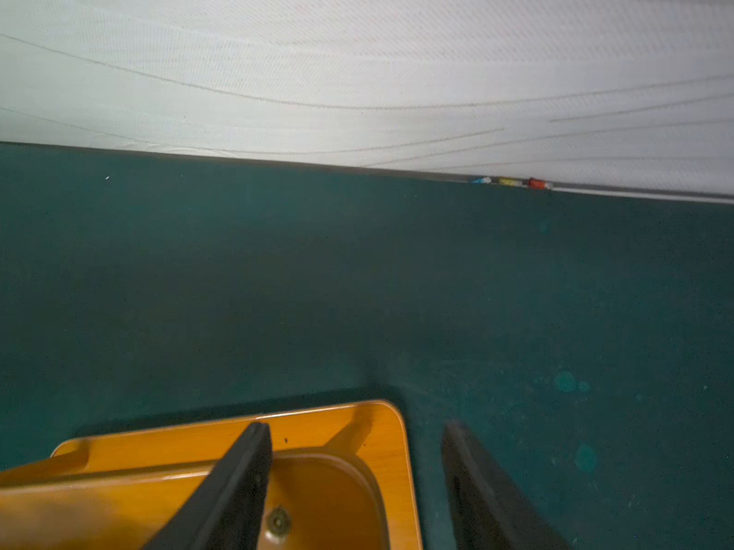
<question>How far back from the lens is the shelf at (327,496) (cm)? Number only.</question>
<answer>8.7</answer>
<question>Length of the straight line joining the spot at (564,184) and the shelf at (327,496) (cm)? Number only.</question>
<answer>29.3</answer>
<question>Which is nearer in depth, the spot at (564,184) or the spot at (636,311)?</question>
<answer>spot at (636,311)</answer>
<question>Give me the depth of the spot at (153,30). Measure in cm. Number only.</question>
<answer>19.9</answer>
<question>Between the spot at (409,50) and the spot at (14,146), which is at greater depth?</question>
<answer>spot at (14,146)</answer>
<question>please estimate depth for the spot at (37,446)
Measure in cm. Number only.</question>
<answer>25.7</answer>
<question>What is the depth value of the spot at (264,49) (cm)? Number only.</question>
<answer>20.3</answer>
